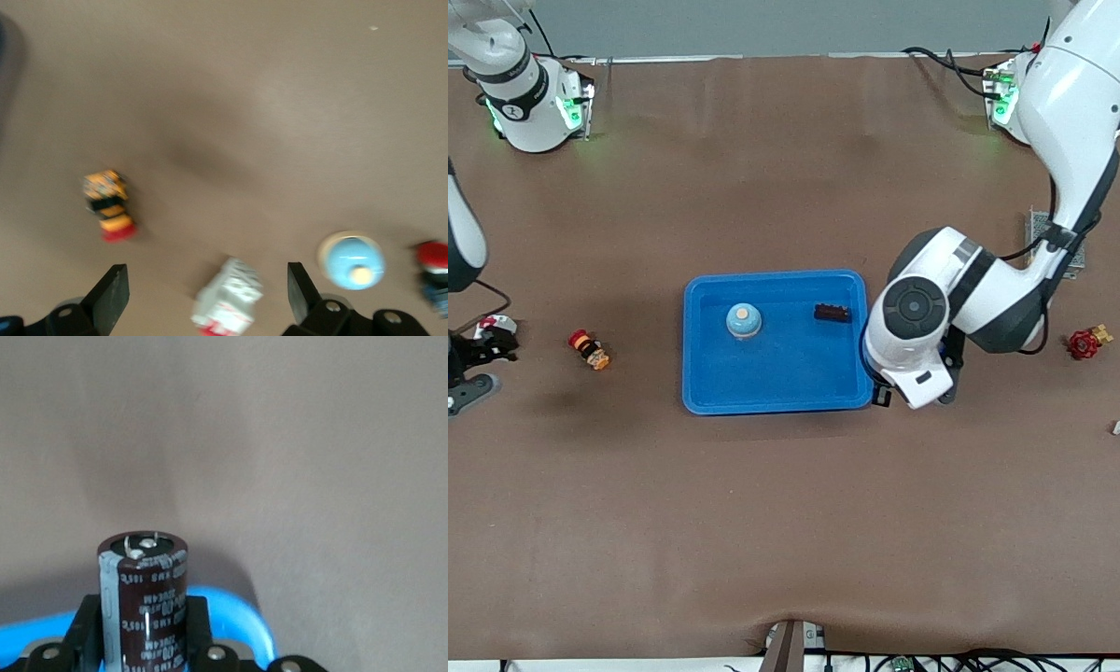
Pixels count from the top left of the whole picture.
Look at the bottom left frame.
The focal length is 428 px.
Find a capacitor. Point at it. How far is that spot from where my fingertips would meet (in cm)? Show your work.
Where the fingertips would meet: at (143, 635), depth: about 16.4 cm
Capacitor: at (143, 608), depth: about 13.4 cm
Ahead = object depth - fingertip depth = 13.4 - 16.4 = -3.0 cm
Right of the fingertips: about 0.2 cm
Down from the fingertips: about -2.0 cm
Total distance = sqrt(ahead^2 + right^2 + down^2) = sqrt((-3.0)^2 + 0.2^2 + (-2.0)^2) = 3.6 cm
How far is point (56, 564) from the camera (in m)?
0.238
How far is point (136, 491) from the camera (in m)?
0.228
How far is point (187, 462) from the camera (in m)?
0.223
